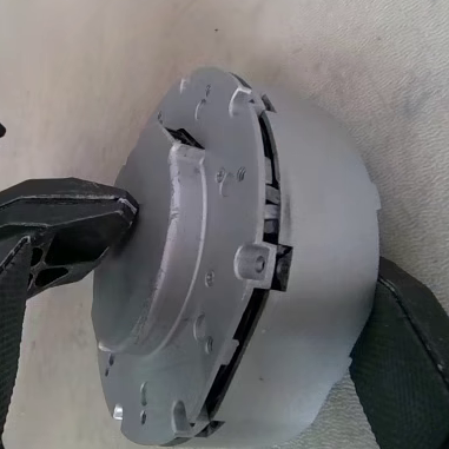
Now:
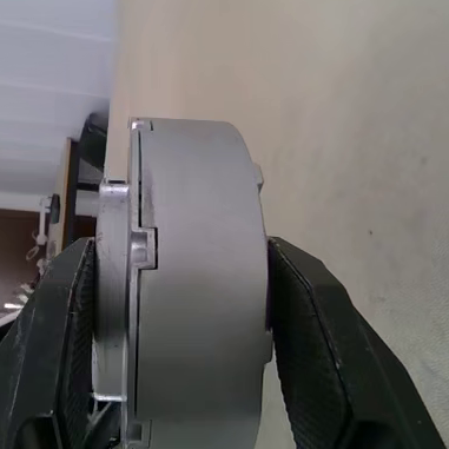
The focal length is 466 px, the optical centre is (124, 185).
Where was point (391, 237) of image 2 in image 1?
[241, 38]
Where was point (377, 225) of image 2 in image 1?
[231, 28]
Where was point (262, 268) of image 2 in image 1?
on the gripper
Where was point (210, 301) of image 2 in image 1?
moved
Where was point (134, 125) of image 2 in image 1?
moved
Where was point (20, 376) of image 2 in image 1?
on the gripper
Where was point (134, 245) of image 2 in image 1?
moved
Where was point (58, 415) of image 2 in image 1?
on the gripper
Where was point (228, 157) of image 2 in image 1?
moved
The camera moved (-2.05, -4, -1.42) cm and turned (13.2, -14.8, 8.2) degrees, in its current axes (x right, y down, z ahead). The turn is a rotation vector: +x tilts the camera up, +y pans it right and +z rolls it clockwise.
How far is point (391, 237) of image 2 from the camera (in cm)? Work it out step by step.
Match in image 1: (241, 38)
Lens distortion: small
Without the rotation = (241, 38) rotated by (-13.2, 14.8, -8.2) degrees = (355, 117)
Shift in y = 117 - 237 = -120 px
Pixels from centre = 117 - 185 = -68 px
Depth = (focal length × move down - pixels from centre × move ahead) / shift = (466 × (-4) - (-68) × (-1.42)) / (-120) = (-1864 - 96.56) / (-120) = -1960.56 / (-120) = 16.3 cm
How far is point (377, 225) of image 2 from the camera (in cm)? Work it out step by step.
Match in image 1: (231, 28)
Lens distortion: small
Without the rotation = (231, 28) rotated by (-13.2, 14.8, -8.2) degrees = (341, 110)
Shift in y = 110 - 225 = -115 px
Pixels from centre = 110 - 185 = -75 px
Depth = (focal length × move down - pixels from centre × move ahead) / shift = (466 × (-4) - (-75) × (-1.42)) / (-115) = (-1864 - 106.5) / (-115) = -1970.5 / (-115) = 17.1 cm
